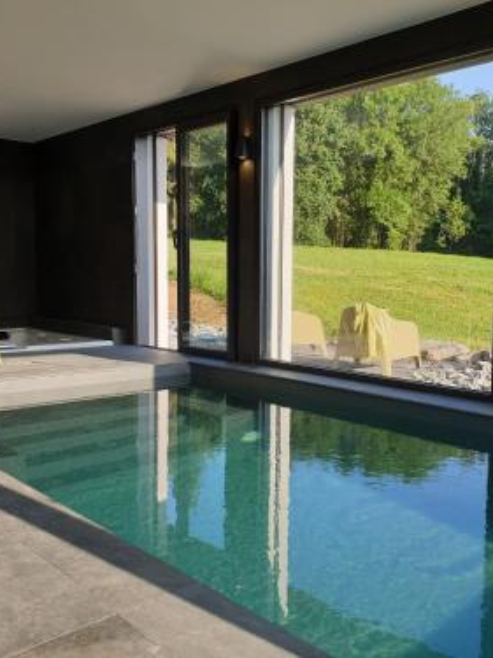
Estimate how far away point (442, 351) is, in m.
5.36
